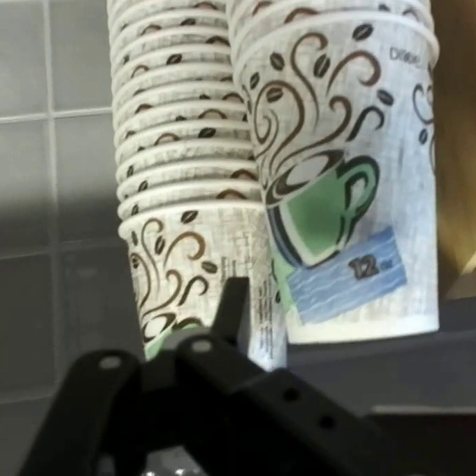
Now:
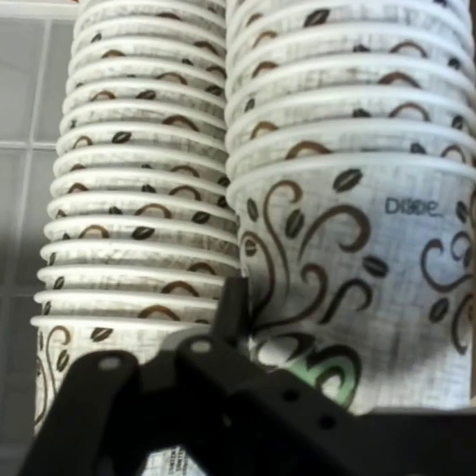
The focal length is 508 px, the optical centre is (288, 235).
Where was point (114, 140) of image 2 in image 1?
[168, 62]
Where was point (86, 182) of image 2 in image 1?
[150, 100]
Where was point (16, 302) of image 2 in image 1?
[63, 257]
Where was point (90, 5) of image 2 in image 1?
out of view
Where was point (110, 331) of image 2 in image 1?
[196, 212]
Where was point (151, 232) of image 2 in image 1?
[214, 132]
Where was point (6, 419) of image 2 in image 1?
[76, 359]
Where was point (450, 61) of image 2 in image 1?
out of view
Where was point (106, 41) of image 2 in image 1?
out of view
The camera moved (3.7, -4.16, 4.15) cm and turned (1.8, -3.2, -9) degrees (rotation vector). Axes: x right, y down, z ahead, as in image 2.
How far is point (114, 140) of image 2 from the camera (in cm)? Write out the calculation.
Match in image 1: (168, 62)
Lens distortion: small
Corrected for the turn = (168, 62) rotated by (-1.8, 3.2, 9) degrees = (225, 67)
Parallax in x = 225 − 114 = 111 px
Pixels from centre = 225 − 288 = -63 px
Depth = (focal length × move right − pixels from centre × move ahead) ÷ parallax = (508 × 3.7 − (-63) × 4.15) ÷ 111 = (1879.6 − (-261.45)) ÷ 111 = 2141.05 ÷ 111 = 19.3 cm
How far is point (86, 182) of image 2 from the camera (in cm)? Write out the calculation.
Match in image 1: (150, 100)
Lens distortion: small
Corrected for the turn = (150, 100) rotated by (-1.8, 3.2, 9) degrees = (202, 101)
Parallax in x = 202 − 86 = 116 px
Pixels from centre = 202 − 288 = -86 px
Depth = (focal length × move right − pixels from centre × move ahead) ÷ parallax = (508 × 3.7 − (-86) × 4.15) ÷ 116 = (1879.6 − (-356.9)) ÷ 116 = 2236.5 ÷ 116 = 19.3 cm
